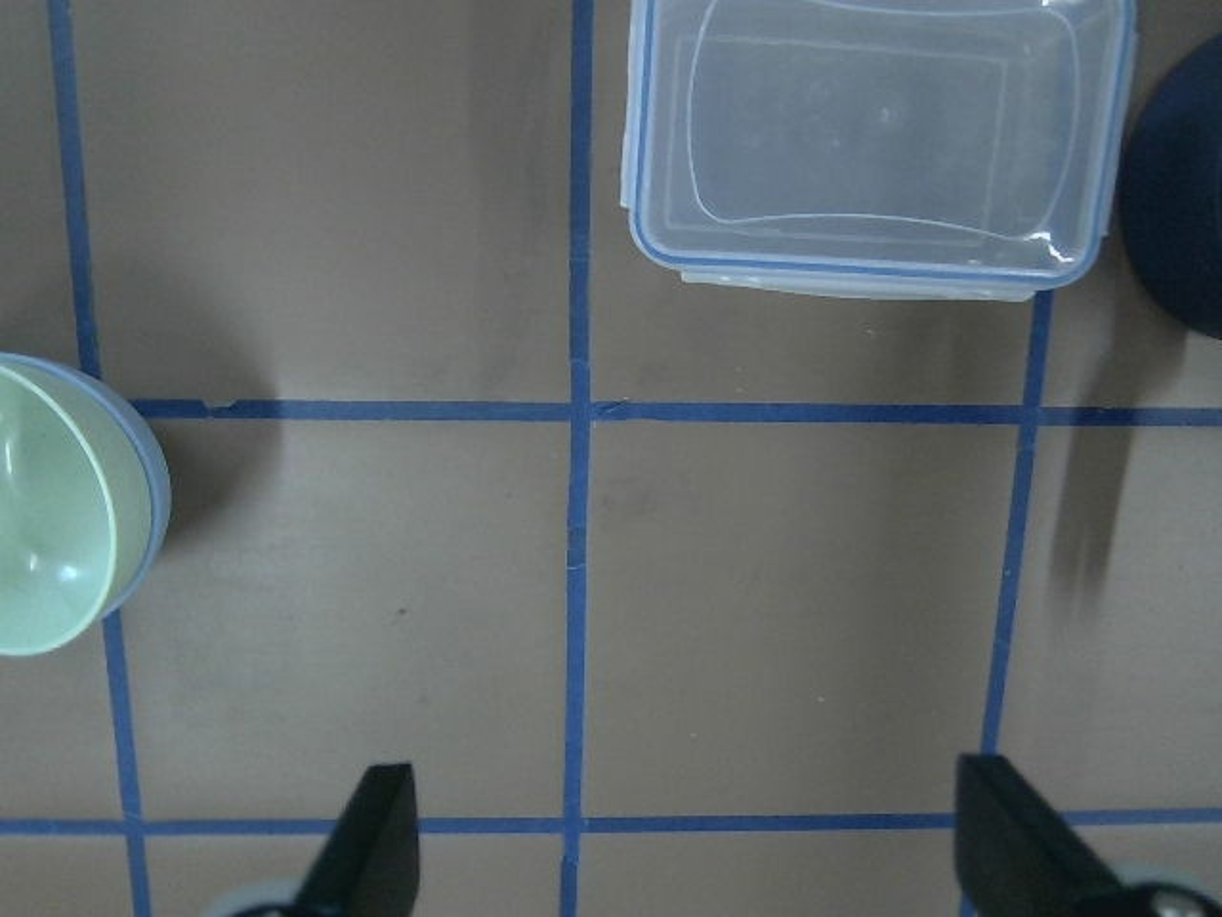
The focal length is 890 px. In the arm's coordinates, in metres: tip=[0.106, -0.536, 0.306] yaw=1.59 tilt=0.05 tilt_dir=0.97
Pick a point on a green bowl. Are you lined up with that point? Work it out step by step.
Green bowl: pixel (79, 533)
Going straight down, the gripper lands at: (614, 486)
Gap right in the picture ≈ -0.271 m
Gap up in the picture ≈ -0.013 m
Picture right, in the arm's axes = (cos(yaw), sin(yaw)) = (cos(1.59), sin(1.59)) = (-0.019, 1.000)
Picture up, in the arm's axes = (-sin(yaw), cos(yaw)) = (-1.000, -0.019)
Move = gap right * picture right + gap up * picture up = -0.271 * (-0.019, 1.000) + (-0.013) * (-1.000, -0.019) = (0.018, -0.271) m
New position = tip + move = (0.106, -0.536) + (0.018, -0.271) = (0.124, -0.807) m
Distance to move = sqrt(0.018^2 + (-0.271)^2) = 0.272 m
Lined up (within 0.02 m)? 0.272 >= 0.02, so no
